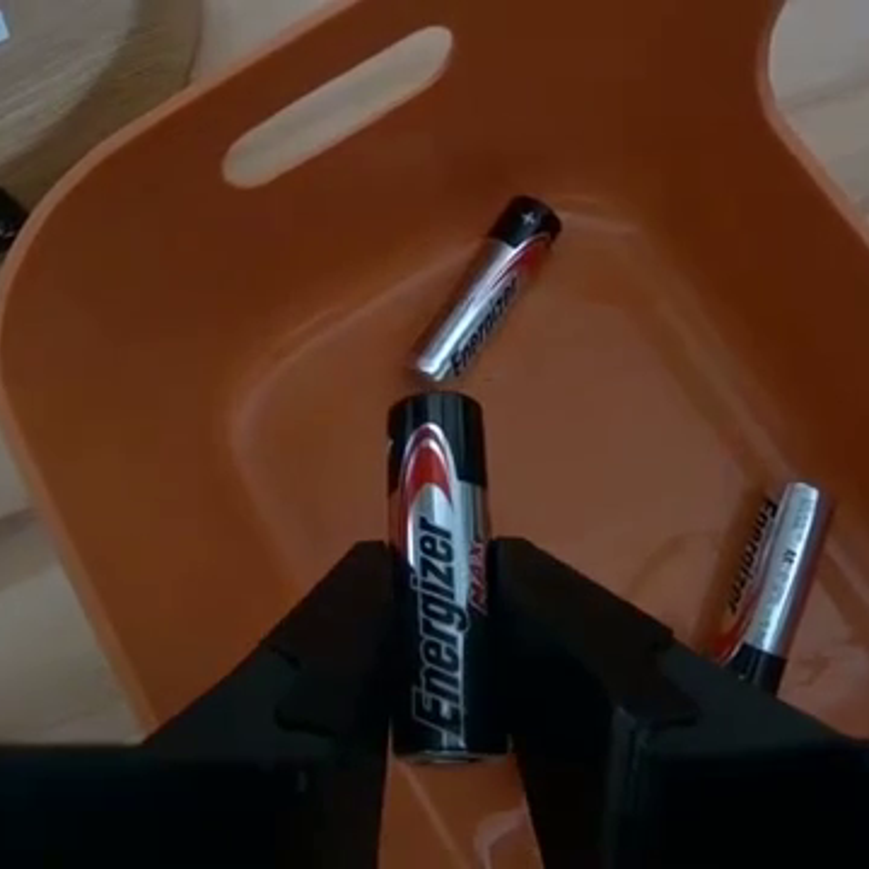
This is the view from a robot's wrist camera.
Which would a tape measure from the camera show a smaller reading for, the silvery battery @ (527, 230) or the black battery @ (445, 720)? The black battery.
In a re-render with exponential distance fog, which would show weaker contrast, the silvery battery @ (527, 230) or the black battery @ (445, 720)? The silvery battery.
